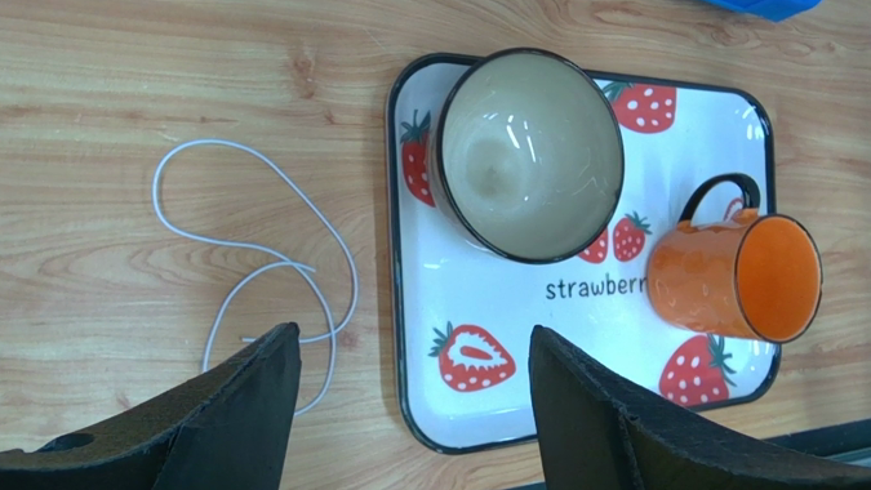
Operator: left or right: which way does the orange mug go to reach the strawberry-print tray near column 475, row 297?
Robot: Left
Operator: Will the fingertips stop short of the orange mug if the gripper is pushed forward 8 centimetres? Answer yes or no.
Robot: Yes
